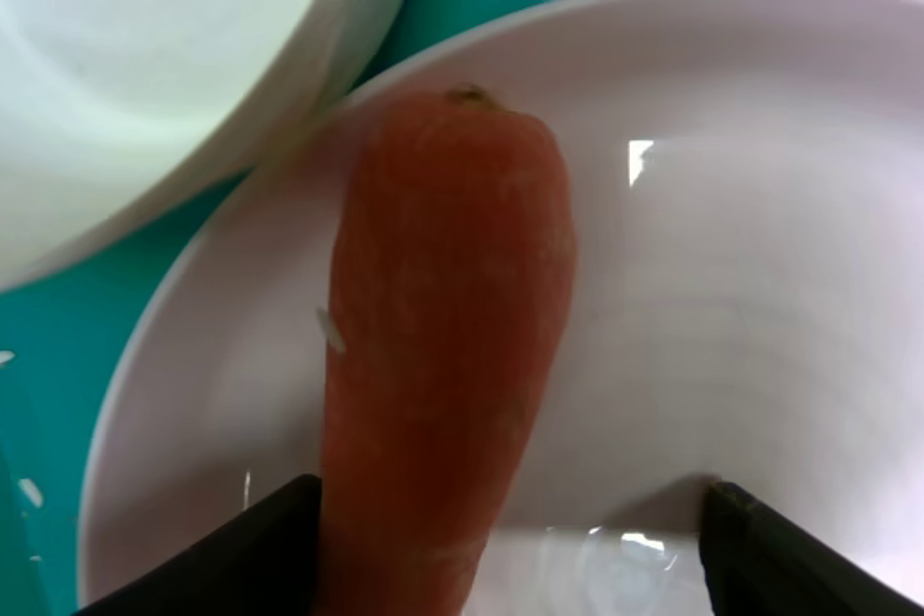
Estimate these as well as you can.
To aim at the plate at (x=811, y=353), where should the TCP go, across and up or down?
5.0 cm right, 2.5 cm up
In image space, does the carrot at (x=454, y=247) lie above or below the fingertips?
above
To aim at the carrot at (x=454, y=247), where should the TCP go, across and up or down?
0.7 cm left, 4.9 cm up
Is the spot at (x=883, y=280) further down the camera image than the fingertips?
no
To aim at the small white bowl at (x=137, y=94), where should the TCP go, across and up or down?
5.9 cm left, 6.4 cm up
